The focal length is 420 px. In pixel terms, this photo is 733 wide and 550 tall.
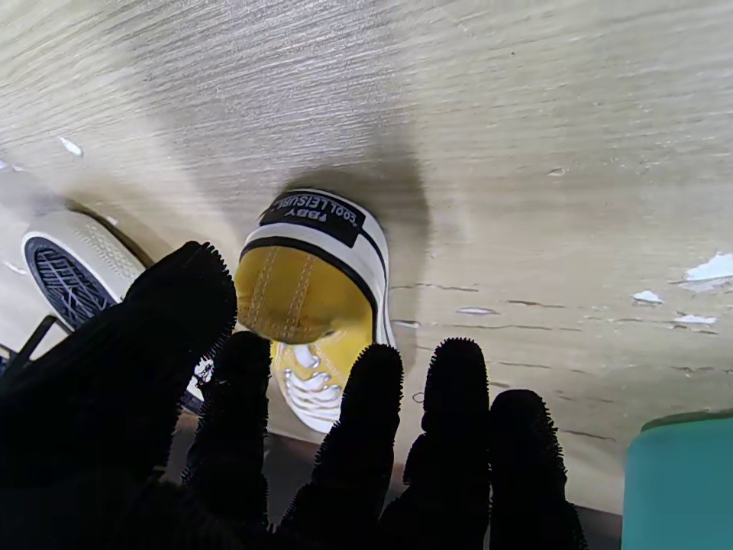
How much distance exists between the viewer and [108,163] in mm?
204

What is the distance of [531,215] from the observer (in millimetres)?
168

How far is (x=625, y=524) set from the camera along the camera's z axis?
25.0 cm

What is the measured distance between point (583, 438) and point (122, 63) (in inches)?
14.67

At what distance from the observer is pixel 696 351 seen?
0.211m

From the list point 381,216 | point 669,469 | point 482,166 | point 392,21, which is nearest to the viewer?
point 392,21

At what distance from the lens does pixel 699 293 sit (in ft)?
0.590

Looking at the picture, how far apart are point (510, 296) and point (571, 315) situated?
0.097ft

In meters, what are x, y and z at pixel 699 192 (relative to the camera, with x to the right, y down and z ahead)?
(0.102, -0.025, 0.144)

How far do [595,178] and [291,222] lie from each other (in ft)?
0.346

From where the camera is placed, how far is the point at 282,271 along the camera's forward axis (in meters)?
0.152

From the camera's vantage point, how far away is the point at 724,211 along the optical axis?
0.148 meters

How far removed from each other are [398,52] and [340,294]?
0.265 ft

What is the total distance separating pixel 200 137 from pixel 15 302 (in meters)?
0.531

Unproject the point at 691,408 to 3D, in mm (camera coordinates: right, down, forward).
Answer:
(179, 75, 254)

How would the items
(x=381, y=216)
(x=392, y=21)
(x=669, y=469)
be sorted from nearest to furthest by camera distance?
(x=392, y=21) < (x=381, y=216) < (x=669, y=469)

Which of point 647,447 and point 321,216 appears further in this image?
point 647,447

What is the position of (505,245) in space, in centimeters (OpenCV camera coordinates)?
(5.7, -1.2, 18.4)

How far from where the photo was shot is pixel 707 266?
16.8 cm

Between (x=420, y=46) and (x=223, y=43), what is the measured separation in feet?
0.211

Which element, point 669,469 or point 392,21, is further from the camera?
point 669,469

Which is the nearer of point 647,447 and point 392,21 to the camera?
point 392,21

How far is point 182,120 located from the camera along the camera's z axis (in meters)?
0.168
